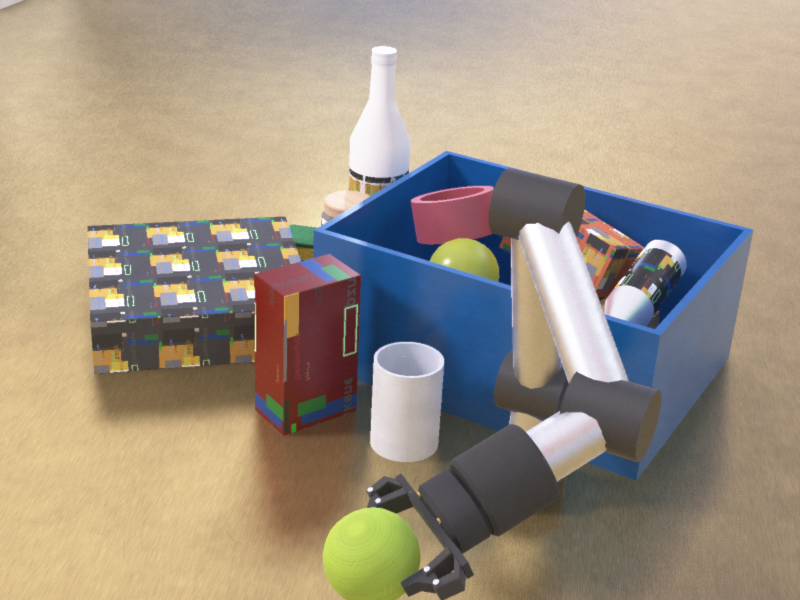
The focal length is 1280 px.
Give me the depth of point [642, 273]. It's about 1.4 m away.
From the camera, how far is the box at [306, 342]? Approximately 1.3 m.
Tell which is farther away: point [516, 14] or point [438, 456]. Point [516, 14], by depth.
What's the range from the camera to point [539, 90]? Depth: 2.4 m.
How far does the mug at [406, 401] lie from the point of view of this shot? Maybe 1.3 m.
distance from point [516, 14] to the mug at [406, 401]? 1.8 m
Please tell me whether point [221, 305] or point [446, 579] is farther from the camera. Point [221, 305] is more distant.
